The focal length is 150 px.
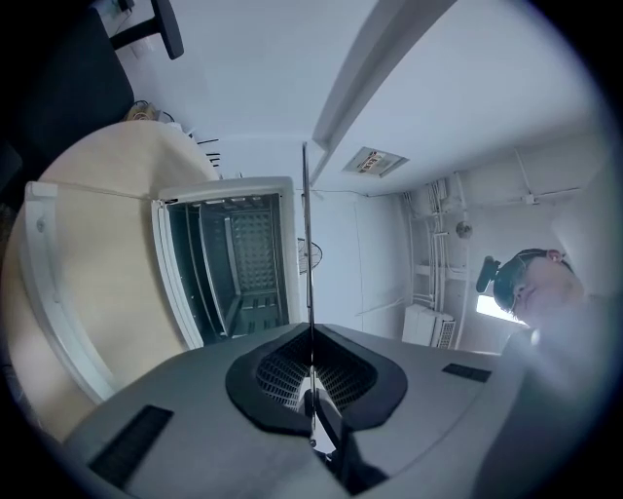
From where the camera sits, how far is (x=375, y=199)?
2.101m

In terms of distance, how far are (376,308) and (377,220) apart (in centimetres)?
134.6

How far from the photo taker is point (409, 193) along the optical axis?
6.765ft

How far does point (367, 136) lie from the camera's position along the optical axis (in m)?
0.889

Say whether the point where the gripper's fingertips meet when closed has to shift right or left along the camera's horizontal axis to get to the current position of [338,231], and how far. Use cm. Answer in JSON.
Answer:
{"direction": "right", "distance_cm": 33.3}

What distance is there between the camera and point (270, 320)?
0.377 m

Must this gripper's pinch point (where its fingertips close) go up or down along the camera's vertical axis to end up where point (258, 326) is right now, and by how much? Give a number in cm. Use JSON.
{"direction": "down", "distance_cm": 15.3}

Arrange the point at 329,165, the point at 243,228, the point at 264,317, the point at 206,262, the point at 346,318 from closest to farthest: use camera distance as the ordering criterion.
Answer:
the point at 206,262, the point at 264,317, the point at 243,228, the point at 329,165, the point at 346,318

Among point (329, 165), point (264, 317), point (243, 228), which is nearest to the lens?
point (264, 317)

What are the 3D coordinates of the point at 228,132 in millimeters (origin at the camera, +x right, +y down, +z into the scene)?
(-631, -866, 836)

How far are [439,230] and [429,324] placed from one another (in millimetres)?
1312

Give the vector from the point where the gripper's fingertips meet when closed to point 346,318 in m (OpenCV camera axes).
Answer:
(0.466, 0.951, 1.842)

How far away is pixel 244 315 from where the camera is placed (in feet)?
1.287

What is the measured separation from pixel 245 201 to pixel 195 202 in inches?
4.04

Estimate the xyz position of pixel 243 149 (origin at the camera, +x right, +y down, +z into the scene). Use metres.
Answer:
(-0.606, -0.865, 1.079)

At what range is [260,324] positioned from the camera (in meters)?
0.359

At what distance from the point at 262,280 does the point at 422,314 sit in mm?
2299

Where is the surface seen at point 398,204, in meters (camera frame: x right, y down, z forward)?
(1.425, -0.729, 2.188)

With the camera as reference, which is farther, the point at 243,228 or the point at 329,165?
the point at 329,165

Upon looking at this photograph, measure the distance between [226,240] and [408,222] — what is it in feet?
8.403

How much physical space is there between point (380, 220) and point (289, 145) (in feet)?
5.401

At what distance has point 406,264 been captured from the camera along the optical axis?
86.62 inches

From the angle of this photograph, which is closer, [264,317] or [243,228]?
[264,317]

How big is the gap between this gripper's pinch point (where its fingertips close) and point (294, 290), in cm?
17.4

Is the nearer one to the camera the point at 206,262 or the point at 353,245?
the point at 206,262

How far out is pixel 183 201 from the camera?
0.203 metres

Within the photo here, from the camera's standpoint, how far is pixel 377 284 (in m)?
2.082
